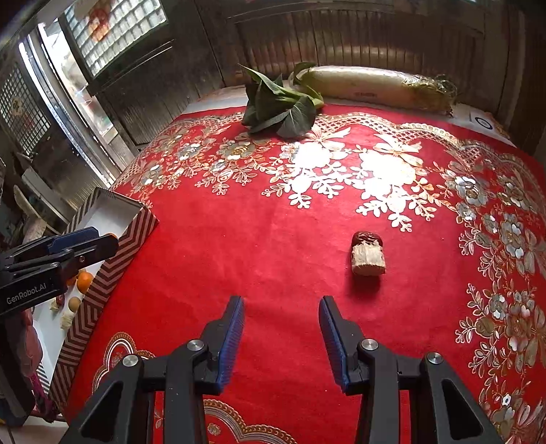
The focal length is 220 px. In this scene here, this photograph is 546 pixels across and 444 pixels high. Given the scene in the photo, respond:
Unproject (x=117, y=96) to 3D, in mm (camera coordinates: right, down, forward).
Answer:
(-744, -629, 763)

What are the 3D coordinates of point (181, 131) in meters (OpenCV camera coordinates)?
(-0.202, -0.204, 0.440)

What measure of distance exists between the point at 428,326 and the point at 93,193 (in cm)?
54.8

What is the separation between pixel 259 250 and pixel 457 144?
33.5cm

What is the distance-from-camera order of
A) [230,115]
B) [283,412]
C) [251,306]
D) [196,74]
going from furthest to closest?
[196,74] > [230,115] > [251,306] > [283,412]

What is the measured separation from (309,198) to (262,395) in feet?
0.637

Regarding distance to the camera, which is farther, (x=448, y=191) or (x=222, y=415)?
(x=448, y=191)

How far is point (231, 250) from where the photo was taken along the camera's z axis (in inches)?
8.72

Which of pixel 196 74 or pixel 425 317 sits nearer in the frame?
pixel 425 317

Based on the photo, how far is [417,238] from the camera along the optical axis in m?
0.182

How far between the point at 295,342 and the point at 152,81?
0.960 meters

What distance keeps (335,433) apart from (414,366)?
0.350ft

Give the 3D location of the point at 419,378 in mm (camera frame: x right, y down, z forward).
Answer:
(54, 55, 54)

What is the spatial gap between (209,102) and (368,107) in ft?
1.303

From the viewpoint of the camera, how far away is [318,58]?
18.01 inches

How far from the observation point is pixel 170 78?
0.633 m

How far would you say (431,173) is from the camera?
22.2 cm

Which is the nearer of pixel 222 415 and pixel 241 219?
pixel 222 415

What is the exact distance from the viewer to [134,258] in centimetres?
24.9

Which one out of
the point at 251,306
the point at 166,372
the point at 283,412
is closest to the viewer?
the point at 166,372

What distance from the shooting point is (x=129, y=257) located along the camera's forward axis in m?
0.241

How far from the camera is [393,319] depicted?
14.6 cm

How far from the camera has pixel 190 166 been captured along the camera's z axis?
334 millimetres
